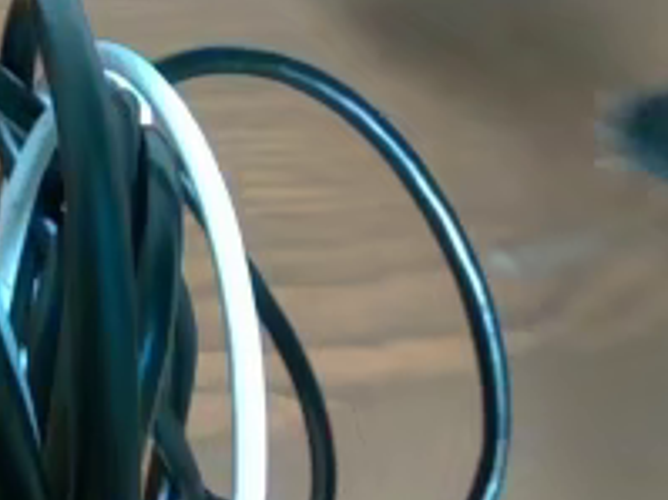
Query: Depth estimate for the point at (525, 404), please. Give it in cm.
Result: roughly 51.1 centimetres
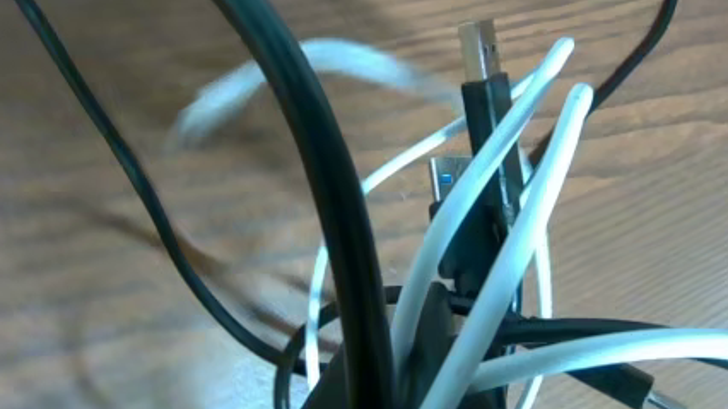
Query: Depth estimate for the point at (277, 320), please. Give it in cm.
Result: roughly 22.0 centimetres
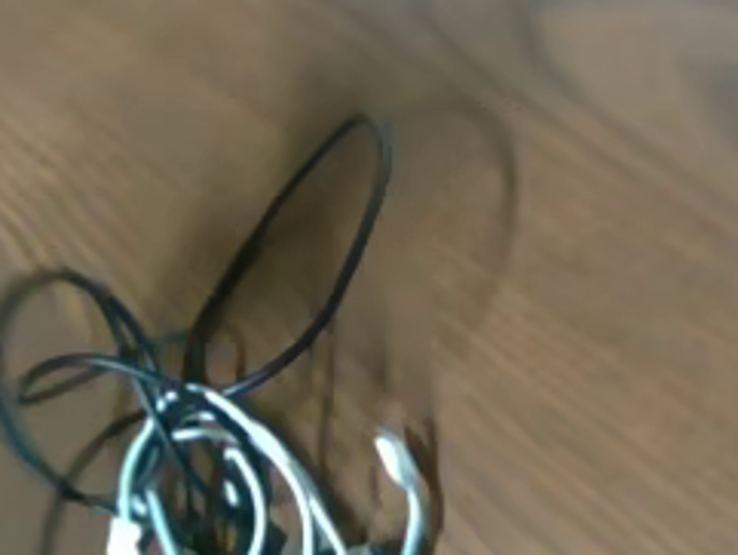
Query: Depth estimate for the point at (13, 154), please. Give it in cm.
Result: roughly 60.8 centimetres
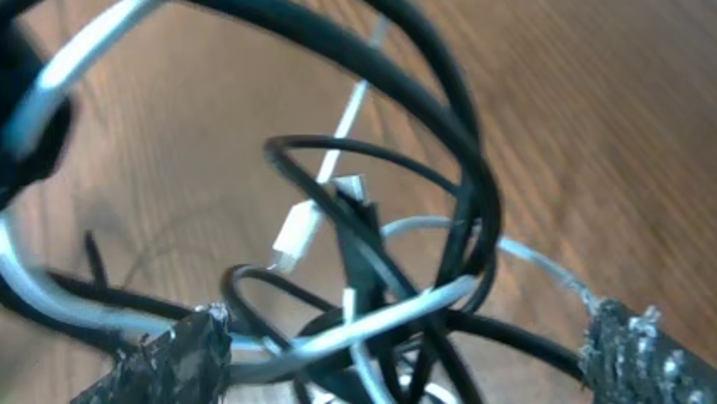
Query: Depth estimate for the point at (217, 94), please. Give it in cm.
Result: roughly 42.5 centimetres
